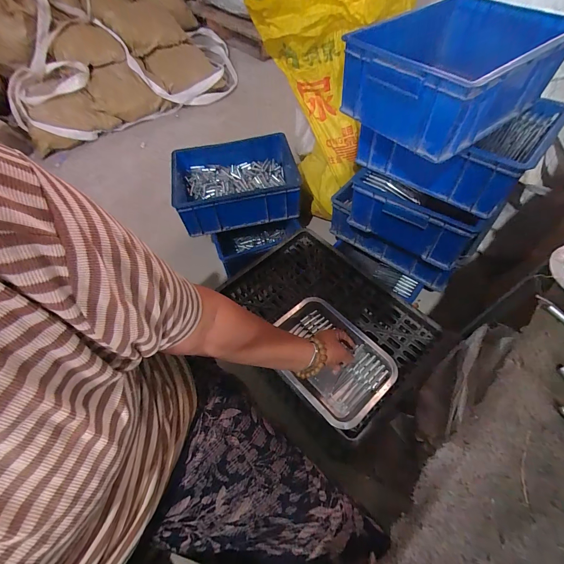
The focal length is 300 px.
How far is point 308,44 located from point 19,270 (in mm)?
889

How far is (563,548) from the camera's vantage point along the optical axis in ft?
0.74

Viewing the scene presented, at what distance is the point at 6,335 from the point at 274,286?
0.63m

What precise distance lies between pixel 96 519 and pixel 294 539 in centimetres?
21.4

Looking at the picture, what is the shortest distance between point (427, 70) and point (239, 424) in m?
0.58

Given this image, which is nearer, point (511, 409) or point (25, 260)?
point (25, 260)

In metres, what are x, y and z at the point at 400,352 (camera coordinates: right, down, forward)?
(0.270, 0.161, 0.673)

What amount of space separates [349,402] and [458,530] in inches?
14.56

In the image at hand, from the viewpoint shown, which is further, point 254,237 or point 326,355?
point 254,237

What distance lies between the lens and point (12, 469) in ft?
0.66

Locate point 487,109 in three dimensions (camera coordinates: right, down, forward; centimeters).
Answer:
(33.5, -28.1, 48.1)

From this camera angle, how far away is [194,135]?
1.83 metres

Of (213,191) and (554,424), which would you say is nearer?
(554,424)

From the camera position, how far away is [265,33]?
774mm

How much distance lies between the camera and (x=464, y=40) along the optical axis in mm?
580

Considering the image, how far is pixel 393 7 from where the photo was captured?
0.72m

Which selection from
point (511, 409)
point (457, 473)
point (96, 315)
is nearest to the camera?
point (96, 315)

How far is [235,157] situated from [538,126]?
2.876 ft

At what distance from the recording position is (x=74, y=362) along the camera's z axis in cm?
22.3

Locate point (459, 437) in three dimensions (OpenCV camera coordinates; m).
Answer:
(0.160, 0.140, 0.266)

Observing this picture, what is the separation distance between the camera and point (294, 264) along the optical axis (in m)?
0.82

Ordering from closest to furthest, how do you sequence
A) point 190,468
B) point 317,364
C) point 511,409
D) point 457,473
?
point 457,473 < point 511,409 < point 190,468 < point 317,364

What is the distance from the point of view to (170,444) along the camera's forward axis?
1.188ft
